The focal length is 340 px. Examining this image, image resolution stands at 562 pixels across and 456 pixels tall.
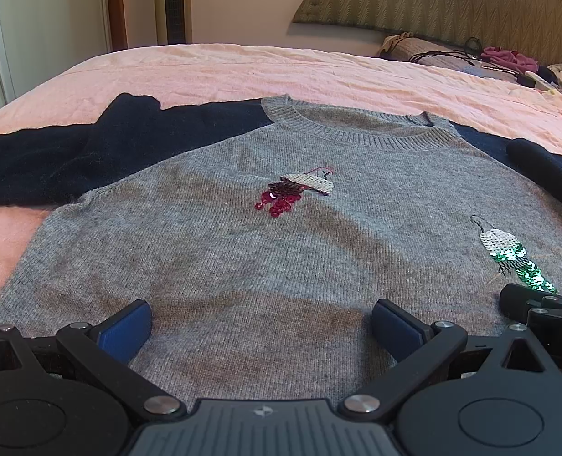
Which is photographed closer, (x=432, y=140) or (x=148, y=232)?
(x=148, y=232)

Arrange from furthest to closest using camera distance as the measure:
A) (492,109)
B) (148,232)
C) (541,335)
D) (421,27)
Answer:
1. (421,27)
2. (492,109)
3. (148,232)
4. (541,335)

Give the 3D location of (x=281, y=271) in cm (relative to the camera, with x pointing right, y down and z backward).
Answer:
(0.0, 2.1, -16.0)

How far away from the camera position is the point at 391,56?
1101 millimetres

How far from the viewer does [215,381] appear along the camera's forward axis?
0.116m

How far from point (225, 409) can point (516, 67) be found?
1.510 metres

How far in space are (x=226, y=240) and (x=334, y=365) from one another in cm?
8.4

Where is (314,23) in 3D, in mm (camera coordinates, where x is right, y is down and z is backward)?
(144, -820, -1194)

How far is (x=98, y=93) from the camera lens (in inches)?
14.37

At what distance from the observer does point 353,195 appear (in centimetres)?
22.1

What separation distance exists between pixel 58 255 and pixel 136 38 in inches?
56.04

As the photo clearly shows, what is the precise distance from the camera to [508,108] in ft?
1.436

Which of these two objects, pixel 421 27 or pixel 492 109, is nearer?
pixel 492 109

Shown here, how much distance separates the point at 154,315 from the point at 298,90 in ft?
1.078

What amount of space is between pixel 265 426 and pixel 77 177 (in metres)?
0.203

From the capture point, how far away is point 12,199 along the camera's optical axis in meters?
0.187

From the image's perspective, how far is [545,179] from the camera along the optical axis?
238 mm

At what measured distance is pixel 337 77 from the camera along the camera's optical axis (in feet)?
1.441

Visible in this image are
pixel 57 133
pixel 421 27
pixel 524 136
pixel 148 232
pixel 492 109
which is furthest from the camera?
pixel 421 27

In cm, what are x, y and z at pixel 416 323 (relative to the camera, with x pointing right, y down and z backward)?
(4.6, 3.3, -10.7)

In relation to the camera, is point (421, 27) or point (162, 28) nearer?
point (162, 28)

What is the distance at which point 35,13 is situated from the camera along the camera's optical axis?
638 millimetres

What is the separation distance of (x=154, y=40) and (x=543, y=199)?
1450 mm
